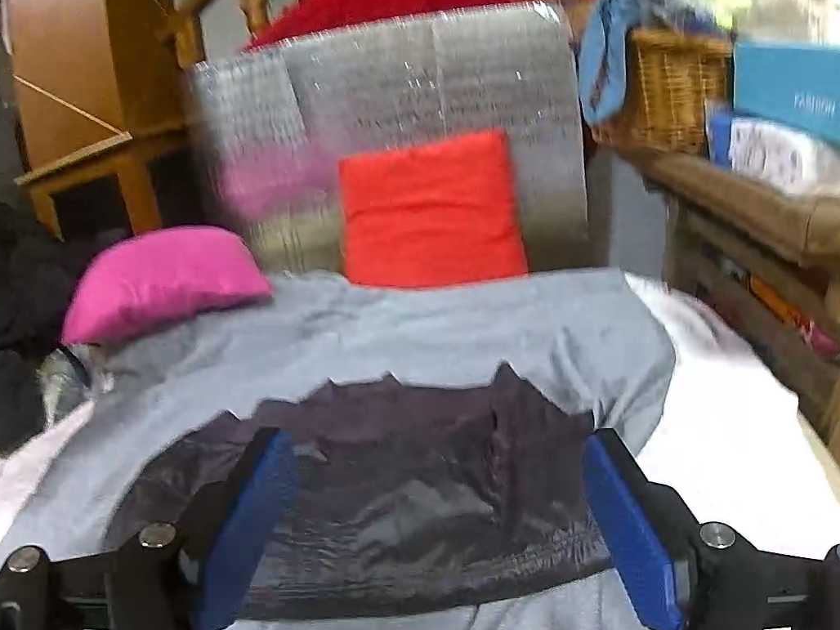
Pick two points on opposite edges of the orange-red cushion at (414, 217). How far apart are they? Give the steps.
Real size ≈ 40.0 cm
Edges: (345, 228), (515, 201)
Apparent size = √((515 − 345)² + (228 − 201)²) = 172 px
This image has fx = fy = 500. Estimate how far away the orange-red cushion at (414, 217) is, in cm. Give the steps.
Depth = focal length × real size ÷ apparent size = 500 × 40.0 ÷ 172 = 116.3 cm
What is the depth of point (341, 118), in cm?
118.3
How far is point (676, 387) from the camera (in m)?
0.604
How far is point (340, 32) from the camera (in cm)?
107.3
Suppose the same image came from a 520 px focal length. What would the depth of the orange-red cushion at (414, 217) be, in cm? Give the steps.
Depth = focal length × real size ÷ apparent size = 520 × 40.0 ÷ 172 = 120.9 cm
